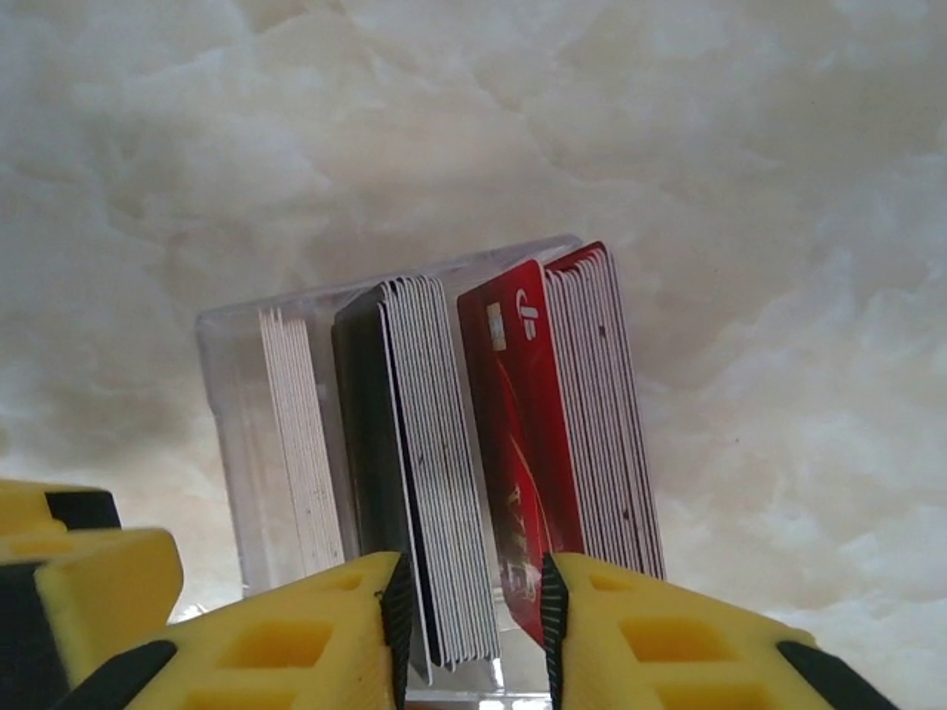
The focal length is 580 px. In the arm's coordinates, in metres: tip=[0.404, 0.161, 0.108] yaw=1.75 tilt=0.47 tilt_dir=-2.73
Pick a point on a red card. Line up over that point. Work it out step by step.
Red card: pixel (526, 429)
Spot straight below the gripper: (494, 523)
Error right in the image ≈ 0.007 m
Error up in the image ≈ 0.021 m
Image right, in the arm's axes = (cos(yaw), sin(yaw)) = (cos(1.75), sin(1.75)) = (-0.178, 0.984)
Image up, in the arm's axes = (-sin(yaw), cos(yaw)) = (-0.984, -0.178)
Move = error right × image right + error up × image up = 0.007 × (-0.178, 0.984) + 0.021 × (-0.984, -0.178) = (-0.022, 0.003) m
Target = tip + move = (0.404, 0.161) + (-0.022, 0.003) = (0.382, 0.164) m
Distance to move = √((-0.022)² + 0.003²) = 0.022 m
Lined up already (within 0.02 m)? 0.022 ≥ 0.02, so no
